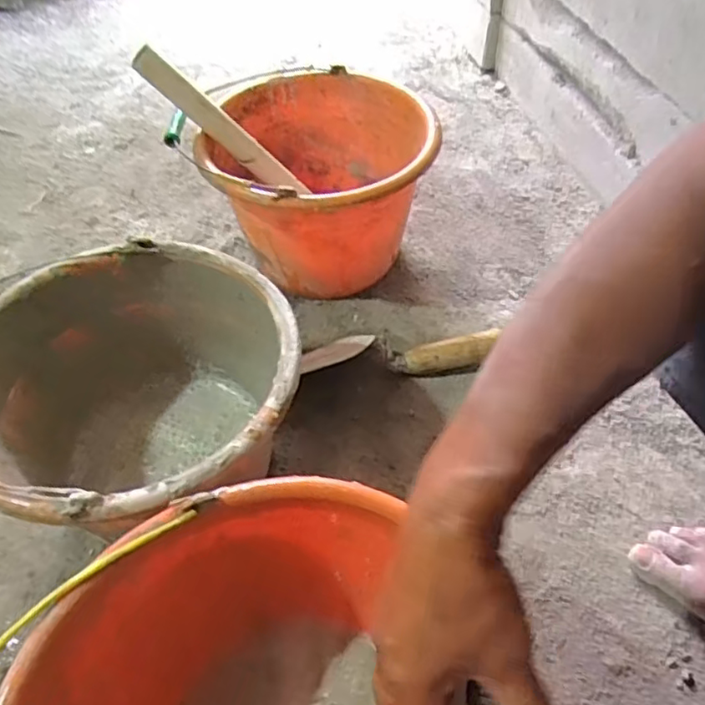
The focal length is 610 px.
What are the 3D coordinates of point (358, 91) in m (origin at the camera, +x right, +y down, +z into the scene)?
(0.008, -0.339, 0.796)

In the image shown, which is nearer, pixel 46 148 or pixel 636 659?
pixel 636 659

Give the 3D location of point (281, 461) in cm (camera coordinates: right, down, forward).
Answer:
(-7.5, 11.5, 64.8)

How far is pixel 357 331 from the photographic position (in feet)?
2.500

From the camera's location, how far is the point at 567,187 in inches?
36.77

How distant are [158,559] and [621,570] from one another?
41.5 cm

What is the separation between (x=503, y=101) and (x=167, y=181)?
0.607m

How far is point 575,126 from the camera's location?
914 millimetres

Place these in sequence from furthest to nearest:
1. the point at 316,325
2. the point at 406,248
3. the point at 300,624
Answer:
the point at 406,248, the point at 316,325, the point at 300,624

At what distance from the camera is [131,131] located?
42.20 inches

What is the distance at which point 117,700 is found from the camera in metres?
0.408

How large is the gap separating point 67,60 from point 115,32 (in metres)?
0.129

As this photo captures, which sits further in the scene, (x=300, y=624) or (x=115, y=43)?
(x=115, y=43)

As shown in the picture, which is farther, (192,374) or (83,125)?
(83,125)

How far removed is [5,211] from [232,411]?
0.573m

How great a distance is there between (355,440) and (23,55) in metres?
1.167

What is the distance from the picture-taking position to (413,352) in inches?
27.35

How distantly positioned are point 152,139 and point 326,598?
0.847 meters

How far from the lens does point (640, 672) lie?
0.510 meters

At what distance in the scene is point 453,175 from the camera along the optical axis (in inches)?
38.41

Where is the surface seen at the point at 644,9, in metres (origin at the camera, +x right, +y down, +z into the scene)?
(0.342, -0.402, 0.719)

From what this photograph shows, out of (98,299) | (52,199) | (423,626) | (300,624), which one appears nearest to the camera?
(423,626)

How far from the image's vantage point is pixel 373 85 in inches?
30.70
